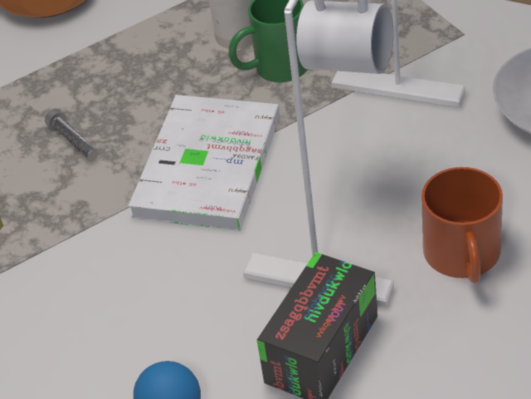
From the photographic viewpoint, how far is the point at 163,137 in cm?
160.2

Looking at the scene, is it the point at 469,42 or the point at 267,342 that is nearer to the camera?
the point at 267,342

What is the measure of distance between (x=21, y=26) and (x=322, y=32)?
61.4 cm

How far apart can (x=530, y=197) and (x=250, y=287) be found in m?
0.331

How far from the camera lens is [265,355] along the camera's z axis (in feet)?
4.349

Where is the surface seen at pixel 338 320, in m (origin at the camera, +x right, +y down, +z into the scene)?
(0.071, 0.118, 1.319)

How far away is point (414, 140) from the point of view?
1.587 meters

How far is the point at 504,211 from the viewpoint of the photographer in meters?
1.495

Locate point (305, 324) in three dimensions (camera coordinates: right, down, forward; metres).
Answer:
(0.039, 0.122, 1.319)

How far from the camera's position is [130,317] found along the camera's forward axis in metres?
1.443

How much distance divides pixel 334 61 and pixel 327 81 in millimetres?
322

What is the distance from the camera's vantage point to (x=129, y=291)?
4.820 ft

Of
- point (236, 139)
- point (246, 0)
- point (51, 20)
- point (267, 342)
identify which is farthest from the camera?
point (51, 20)

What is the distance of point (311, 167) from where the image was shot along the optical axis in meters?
1.574

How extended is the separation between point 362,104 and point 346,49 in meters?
0.307

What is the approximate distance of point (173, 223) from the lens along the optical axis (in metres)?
1.531

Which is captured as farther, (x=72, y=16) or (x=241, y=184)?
(x=72, y=16)
